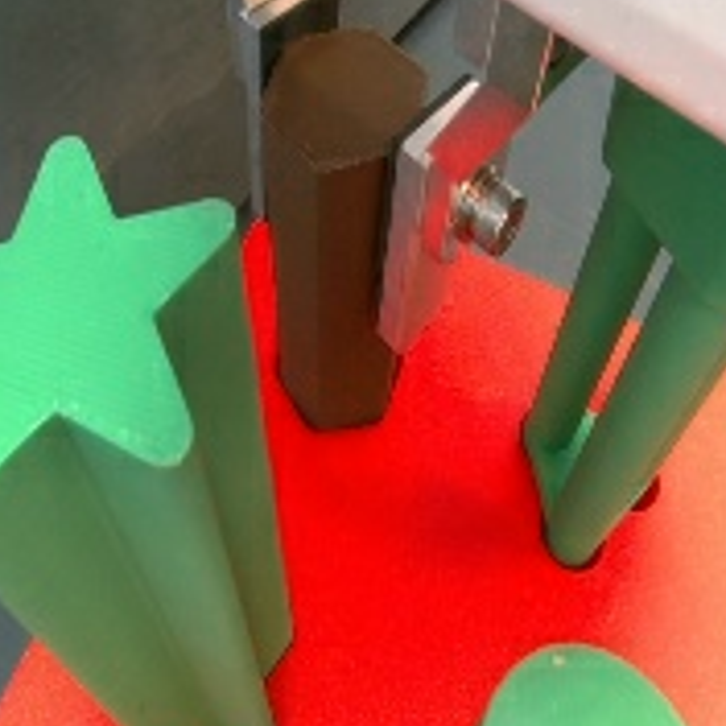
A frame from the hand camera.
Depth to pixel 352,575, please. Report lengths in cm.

15.6 cm

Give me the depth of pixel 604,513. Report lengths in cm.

14.3 cm

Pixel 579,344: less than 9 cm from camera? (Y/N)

N

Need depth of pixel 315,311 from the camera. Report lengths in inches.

5.6 in

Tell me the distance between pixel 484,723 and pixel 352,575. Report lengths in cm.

6.5 cm

